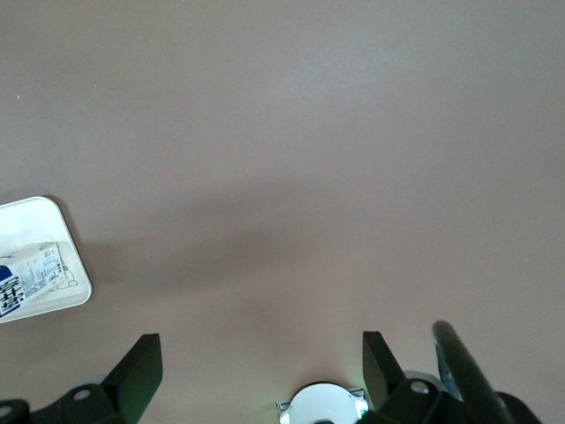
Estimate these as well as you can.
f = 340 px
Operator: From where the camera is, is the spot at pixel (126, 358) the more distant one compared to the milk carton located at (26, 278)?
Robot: no
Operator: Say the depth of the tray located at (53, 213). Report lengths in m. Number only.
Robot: 0.613
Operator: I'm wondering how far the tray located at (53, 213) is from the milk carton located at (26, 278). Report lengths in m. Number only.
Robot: 0.123
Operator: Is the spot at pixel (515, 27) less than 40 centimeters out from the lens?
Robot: no
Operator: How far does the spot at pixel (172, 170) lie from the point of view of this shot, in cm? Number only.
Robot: 60.0
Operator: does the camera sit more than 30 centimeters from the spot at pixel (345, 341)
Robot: yes
